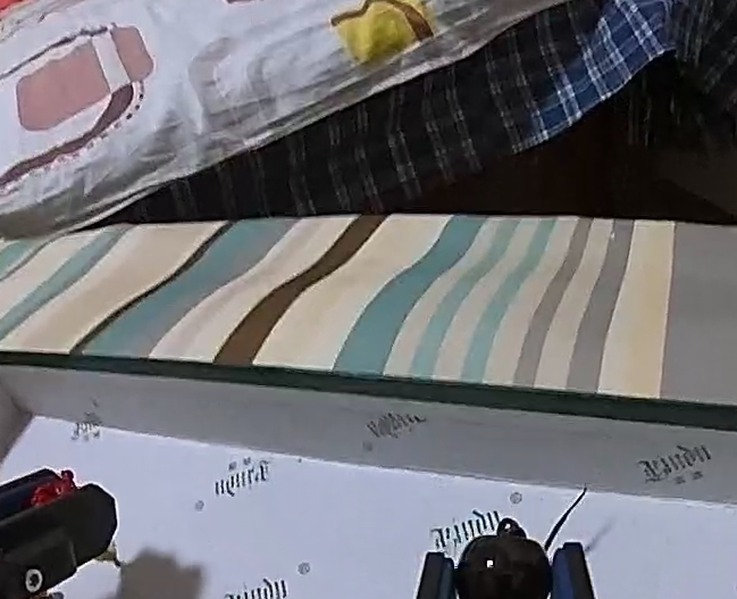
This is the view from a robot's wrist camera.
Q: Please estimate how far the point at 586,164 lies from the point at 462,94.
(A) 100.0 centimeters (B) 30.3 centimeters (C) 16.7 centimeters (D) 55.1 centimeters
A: (B) 30.3 centimeters
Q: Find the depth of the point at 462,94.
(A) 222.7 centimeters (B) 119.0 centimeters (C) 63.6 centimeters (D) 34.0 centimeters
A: (C) 63.6 centimeters
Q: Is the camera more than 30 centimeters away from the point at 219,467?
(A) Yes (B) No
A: (B) No
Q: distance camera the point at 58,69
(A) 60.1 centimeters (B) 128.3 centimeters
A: (A) 60.1 centimeters
